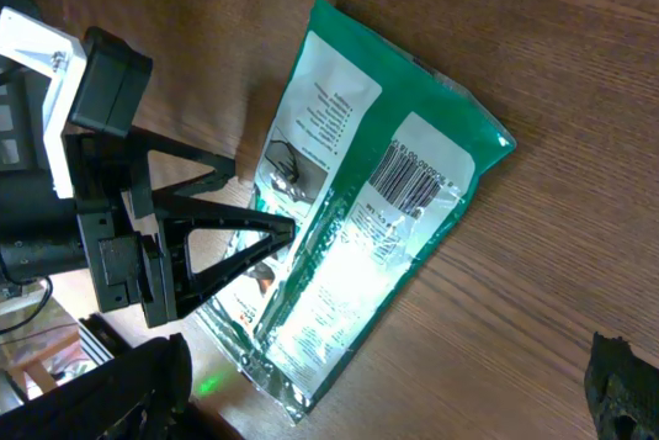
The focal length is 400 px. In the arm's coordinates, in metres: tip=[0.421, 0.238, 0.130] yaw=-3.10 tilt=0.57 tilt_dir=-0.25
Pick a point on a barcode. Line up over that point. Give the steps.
Barcode: pixel (412, 181)
Going straight down, the gripper lands at: (516, 224)
Gap right in the image ≈ -0.052 m
Gap up in the image ≈ 0.020 m
Image right, in the arm's axes = (cos(yaw), sin(yaw)) = (cos(-3.10), sin(-3.10)) = (-0.999, -0.042)
Image up, in the arm's axes = (-sin(yaw), cos(yaw)) = (0.042, -0.999)
Move = gap right * image right + gap up * image up = -0.052 * (-0.999, -0.042) + 0.020 * (0.042, -0.999) = (0.053, -0.018) m
Target = tip + move = (0.421, 0.238) + (0.053, -0.018) = (0.474, 0.220) m
Distance to move = sqrt(0.053^2 + (-0.018)^2) = 0.056 m
Lined up before the move (within 0.02 m)? 0.056 >= 0.02, so no
